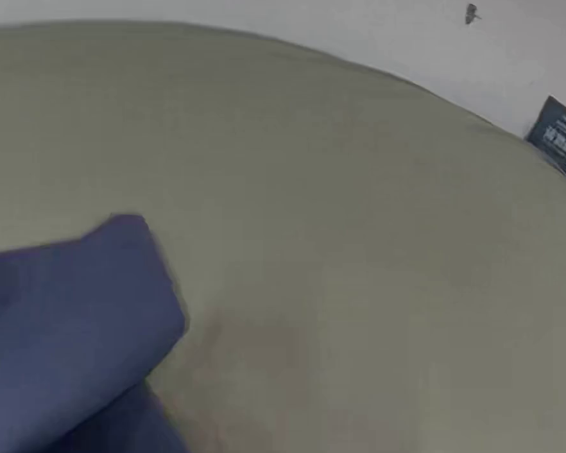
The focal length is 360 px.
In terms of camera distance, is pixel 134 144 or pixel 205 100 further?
pixel 205 100

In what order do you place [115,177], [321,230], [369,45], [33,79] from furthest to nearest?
[369,45], [33,79], [321,230], [115,177]

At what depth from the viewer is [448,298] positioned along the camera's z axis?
200 millimetres

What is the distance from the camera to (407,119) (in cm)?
38.2

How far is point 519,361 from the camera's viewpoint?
0.189 m

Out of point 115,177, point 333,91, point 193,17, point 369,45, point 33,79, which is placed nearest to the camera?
point 115,177

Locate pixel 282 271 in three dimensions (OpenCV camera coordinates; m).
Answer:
(0.000, 0.020, 0.166)

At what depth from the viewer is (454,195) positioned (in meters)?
0.289

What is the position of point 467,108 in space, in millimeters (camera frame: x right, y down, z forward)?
(312, -212, 569)

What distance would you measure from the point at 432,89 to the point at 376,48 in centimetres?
18.4

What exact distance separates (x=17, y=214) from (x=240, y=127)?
0.150m

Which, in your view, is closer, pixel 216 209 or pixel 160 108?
pixel 216 209

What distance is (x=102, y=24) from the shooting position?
1.182ft

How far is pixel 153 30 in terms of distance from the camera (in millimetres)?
369

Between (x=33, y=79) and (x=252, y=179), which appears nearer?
(x=252, y=179)

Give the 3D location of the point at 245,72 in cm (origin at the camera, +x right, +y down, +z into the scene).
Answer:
(-2.8, -14.4, 32.6)

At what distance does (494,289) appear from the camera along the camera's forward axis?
0.223 metres

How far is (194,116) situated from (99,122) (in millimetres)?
62

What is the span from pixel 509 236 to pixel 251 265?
246 millimetres

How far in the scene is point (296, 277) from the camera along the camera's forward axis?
16.7 cm

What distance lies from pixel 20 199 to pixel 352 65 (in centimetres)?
44.1

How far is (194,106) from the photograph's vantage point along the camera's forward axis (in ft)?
0.816

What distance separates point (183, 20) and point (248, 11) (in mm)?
190
